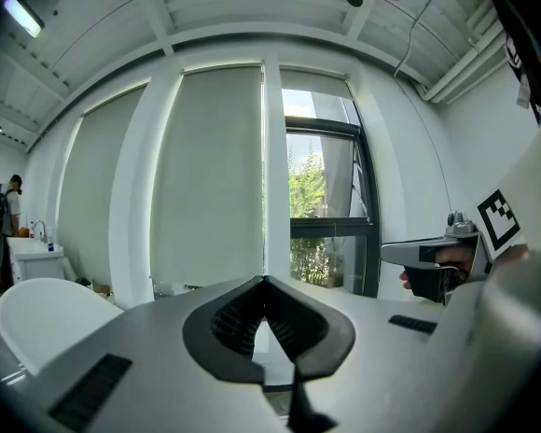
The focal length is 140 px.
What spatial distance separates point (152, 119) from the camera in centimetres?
70.6

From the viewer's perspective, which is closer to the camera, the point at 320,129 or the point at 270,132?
the point at 270,132

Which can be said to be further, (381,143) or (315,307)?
(381,143)

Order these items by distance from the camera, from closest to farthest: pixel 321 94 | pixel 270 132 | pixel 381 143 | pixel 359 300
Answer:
pixel 359 300
pixel 270 132
pixel 381 143
pixel 321 94

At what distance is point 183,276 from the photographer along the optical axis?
0.822 metres

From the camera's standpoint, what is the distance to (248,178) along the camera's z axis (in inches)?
33.94

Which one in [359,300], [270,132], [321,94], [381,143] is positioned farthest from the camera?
[321,94]

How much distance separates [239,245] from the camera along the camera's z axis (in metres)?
0.845

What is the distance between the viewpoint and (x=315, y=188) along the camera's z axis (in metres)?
1.114

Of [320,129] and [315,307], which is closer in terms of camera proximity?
[315,307]

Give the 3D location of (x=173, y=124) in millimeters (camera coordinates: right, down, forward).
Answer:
(-773, -728, 847)

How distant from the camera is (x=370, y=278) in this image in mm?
1028

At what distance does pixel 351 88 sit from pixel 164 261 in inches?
90.79

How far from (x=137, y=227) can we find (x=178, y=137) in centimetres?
70.9

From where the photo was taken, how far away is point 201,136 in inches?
33.71

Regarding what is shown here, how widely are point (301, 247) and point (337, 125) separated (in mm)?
1129

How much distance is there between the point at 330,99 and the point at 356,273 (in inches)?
69.93

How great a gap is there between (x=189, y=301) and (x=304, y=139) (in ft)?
4.258

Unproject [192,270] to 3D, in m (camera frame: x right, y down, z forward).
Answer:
(-0.508, 0.360, 0.826)

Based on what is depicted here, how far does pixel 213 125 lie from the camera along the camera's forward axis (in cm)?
86.3

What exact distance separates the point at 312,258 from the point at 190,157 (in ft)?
4.253

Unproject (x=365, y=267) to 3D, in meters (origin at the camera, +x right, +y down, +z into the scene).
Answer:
(0.833, 0.454, 1.089)

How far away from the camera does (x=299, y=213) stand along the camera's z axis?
1.102 metres
